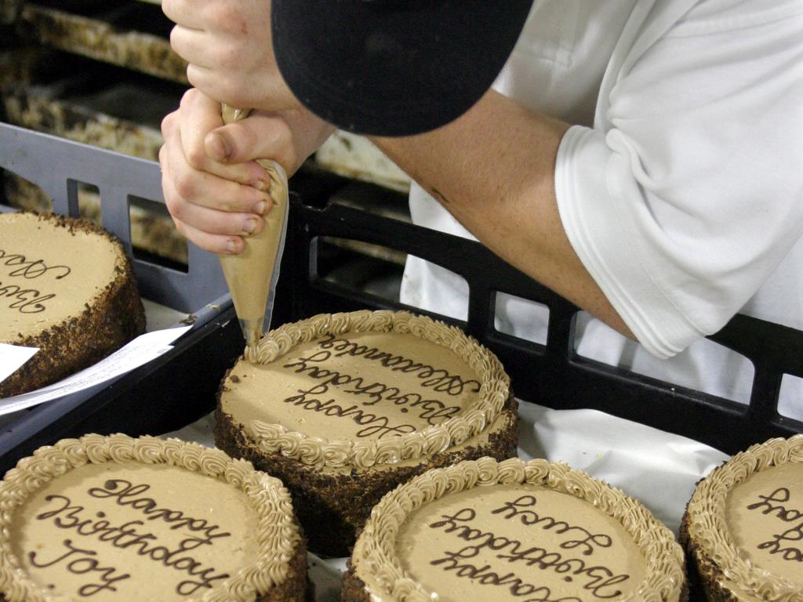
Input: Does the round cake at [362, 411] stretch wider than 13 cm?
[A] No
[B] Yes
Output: B
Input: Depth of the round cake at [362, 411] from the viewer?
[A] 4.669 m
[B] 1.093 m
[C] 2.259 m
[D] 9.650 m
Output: B
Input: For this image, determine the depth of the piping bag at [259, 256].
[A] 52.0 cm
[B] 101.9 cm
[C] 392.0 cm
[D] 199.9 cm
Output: B
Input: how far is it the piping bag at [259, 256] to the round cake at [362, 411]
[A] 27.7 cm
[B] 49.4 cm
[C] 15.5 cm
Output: C
